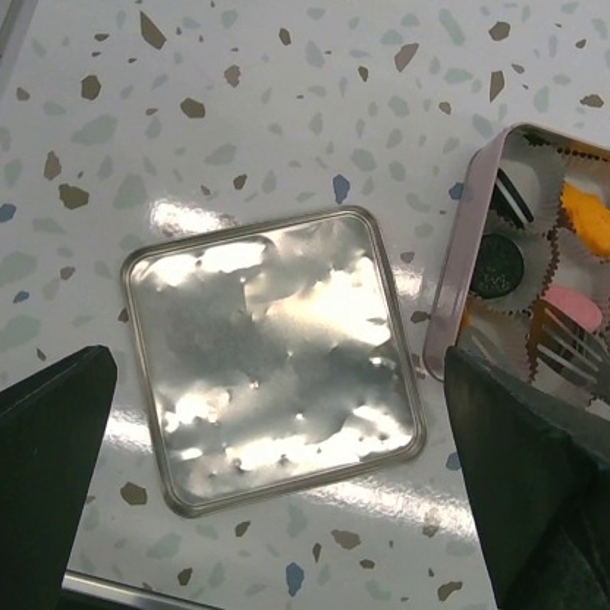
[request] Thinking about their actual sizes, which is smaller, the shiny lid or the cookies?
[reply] The cookies
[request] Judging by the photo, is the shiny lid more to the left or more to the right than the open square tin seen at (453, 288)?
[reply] Left
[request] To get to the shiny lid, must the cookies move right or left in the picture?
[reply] Left
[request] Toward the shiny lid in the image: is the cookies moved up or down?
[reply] Down
